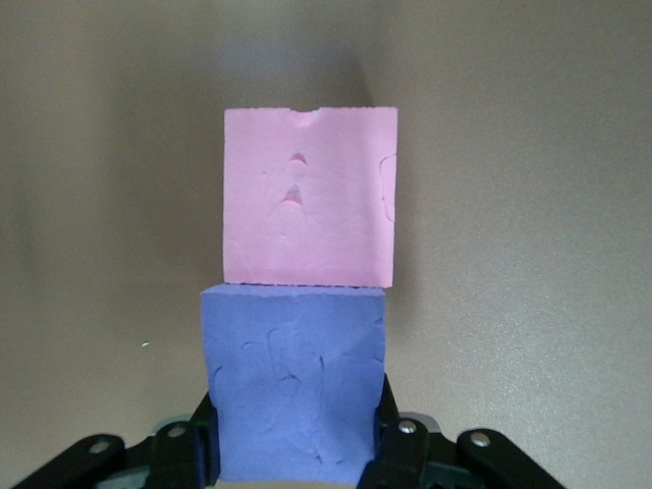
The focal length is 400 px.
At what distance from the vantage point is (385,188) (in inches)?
5.25

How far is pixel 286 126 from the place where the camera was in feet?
0.44

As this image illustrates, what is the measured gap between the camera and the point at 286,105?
19.2 cm

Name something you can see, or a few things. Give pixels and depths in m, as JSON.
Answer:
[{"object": "pink block", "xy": [309, 199], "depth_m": 0.137}, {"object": "purple block", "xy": [293, 393], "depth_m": 0.123}]

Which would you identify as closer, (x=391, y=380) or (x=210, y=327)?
(x=210, y=327)

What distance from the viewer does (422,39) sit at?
18.1 cm

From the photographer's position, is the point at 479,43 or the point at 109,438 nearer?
the point at 109,438

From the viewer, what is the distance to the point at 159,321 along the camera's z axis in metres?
0.21

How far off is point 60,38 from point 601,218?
28.3 cm

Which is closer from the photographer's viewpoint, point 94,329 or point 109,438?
point 109,438

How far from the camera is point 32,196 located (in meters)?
0.22

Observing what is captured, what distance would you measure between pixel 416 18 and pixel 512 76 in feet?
0.17

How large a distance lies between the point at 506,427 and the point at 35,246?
26.6cm

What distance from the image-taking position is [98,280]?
0.22 meters

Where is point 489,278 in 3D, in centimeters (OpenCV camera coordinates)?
(7.5, 1.5, 18.4)

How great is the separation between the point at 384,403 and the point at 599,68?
16.7cm

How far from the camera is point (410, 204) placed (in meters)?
0.19

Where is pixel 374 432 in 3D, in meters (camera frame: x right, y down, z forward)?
(0.015, 0.062, 0.130)
